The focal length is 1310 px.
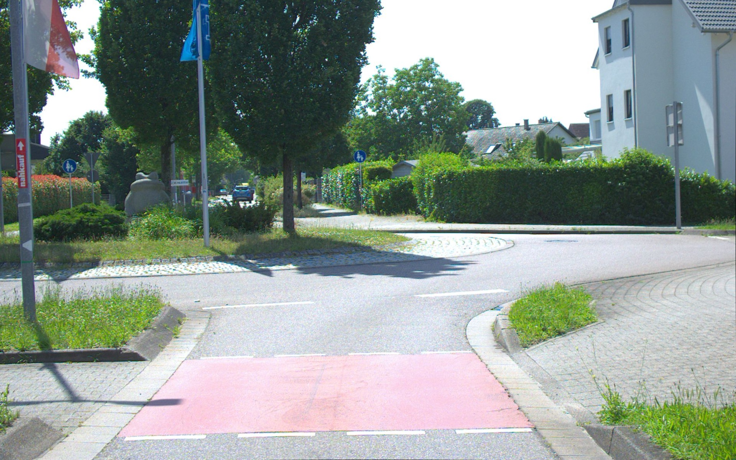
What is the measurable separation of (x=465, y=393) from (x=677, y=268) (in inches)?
503

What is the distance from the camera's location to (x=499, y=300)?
713 inches

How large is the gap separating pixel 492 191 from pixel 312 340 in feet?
108

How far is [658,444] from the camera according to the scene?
728cm

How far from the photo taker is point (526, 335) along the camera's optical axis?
43.9 feet

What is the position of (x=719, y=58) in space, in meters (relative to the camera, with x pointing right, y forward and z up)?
(12.76, 47.41, 6.00)

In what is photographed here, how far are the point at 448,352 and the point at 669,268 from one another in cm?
1034

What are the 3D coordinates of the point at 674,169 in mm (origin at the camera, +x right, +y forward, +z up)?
(10149, 43075, 1829)

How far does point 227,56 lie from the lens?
27.9m

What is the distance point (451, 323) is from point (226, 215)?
47.5 feet

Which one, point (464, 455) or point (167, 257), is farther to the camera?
point (167, 257)

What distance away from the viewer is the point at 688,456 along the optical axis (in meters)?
6.79

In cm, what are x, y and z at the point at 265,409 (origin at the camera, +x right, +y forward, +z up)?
(-72, 951, -132)

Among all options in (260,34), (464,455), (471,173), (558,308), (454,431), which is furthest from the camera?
(471,173)

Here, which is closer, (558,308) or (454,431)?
(454,431)

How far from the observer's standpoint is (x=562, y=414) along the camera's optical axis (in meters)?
9.25

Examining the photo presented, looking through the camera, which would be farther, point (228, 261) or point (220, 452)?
point (228, 261)

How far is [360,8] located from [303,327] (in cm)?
1345

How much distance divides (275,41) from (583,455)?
2045cm

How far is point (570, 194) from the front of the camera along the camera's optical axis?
44.4 metres

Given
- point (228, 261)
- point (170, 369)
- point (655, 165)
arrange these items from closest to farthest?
point (170, 369), point (228, 261), point (655, 165)

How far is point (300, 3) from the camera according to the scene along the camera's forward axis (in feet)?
89.9

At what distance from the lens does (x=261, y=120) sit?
2902 cm
